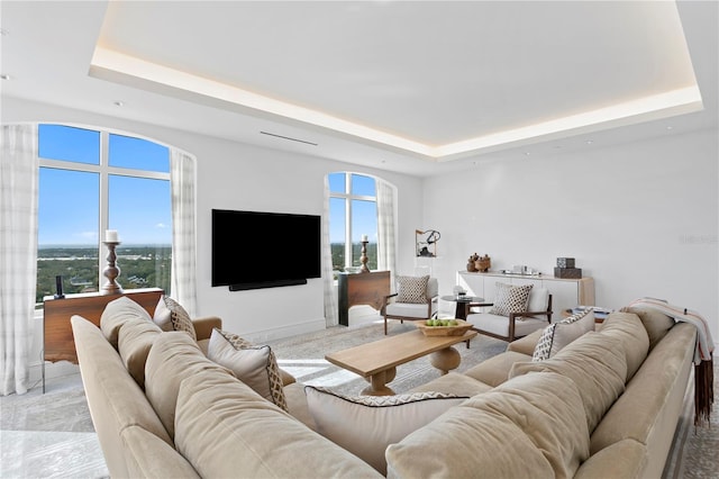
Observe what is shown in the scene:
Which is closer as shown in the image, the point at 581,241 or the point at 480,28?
the point at 480,28

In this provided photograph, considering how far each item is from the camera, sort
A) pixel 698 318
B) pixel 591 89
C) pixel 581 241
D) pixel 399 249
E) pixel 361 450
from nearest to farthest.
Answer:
pixel 361 450, pixel 698 318, pixel 591 89, pixel 581 241, pixel 399 249

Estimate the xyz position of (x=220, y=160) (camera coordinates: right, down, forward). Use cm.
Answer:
(-171, -98, 463)

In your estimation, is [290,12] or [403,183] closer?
[290,12]

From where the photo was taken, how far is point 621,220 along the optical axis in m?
4.98

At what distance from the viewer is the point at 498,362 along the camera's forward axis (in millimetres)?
2680

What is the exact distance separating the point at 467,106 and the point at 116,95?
3.44 m

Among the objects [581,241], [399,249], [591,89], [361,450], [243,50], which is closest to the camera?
[361,450]

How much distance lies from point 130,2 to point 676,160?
5.78 m

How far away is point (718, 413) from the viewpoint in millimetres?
2801

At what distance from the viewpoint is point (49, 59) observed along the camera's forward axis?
8.69ft

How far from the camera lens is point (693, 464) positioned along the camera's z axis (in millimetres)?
2191

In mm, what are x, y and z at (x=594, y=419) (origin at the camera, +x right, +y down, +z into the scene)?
(763, 585, 1216)

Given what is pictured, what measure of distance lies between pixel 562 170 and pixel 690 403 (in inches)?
136

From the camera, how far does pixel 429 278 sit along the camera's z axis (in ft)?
18.0

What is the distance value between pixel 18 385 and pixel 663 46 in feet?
19.8

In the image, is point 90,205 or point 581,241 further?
point 581,241

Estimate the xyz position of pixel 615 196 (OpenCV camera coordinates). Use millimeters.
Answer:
(3435, -581, 5039)

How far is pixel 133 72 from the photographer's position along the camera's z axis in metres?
3.15

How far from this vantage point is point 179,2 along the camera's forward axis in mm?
2352

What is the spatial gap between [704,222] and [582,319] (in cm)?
349

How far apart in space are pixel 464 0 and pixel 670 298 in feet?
14.7

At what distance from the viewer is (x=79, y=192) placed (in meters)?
3.96
